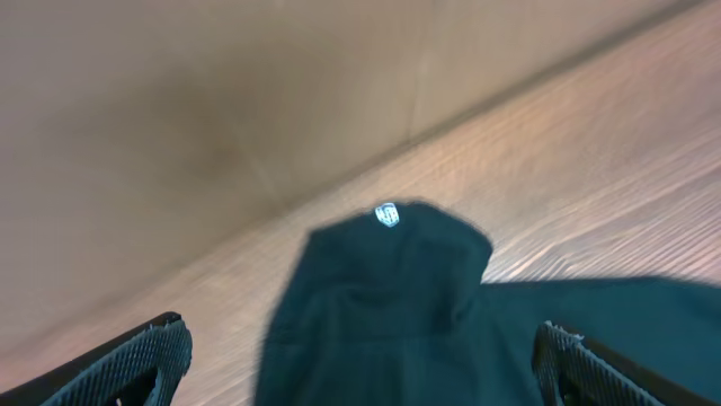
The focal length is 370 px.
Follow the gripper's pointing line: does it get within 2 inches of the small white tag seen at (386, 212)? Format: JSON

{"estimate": false}

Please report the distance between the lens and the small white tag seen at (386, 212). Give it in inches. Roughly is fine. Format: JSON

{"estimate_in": 13}

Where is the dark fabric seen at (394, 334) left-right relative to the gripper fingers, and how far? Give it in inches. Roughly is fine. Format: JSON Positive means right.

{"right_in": 1}

